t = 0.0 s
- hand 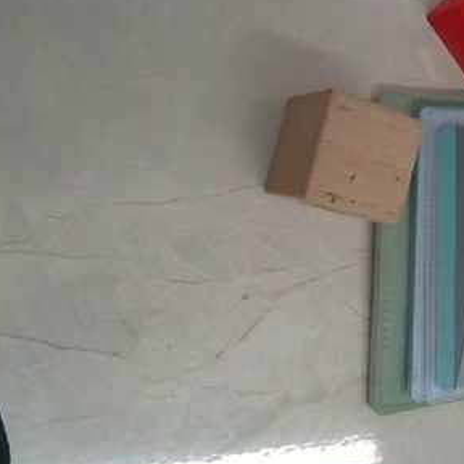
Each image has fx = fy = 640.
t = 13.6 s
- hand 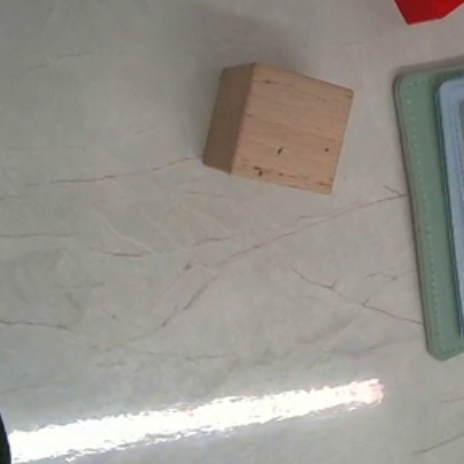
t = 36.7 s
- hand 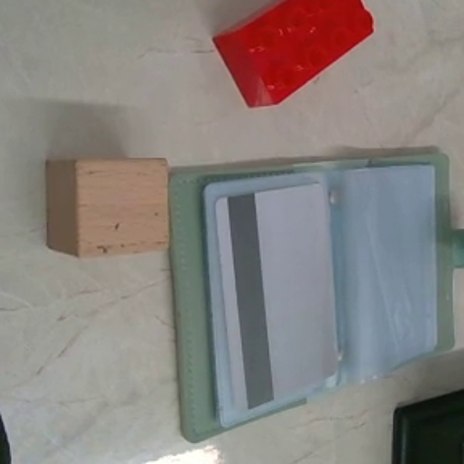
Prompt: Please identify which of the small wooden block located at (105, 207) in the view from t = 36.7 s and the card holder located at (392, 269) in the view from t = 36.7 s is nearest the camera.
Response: the small wooden block

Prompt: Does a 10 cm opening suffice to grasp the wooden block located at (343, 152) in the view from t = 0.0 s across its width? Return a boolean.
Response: true

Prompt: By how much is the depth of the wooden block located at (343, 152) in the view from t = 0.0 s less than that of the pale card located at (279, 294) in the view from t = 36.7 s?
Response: 9.5 cm

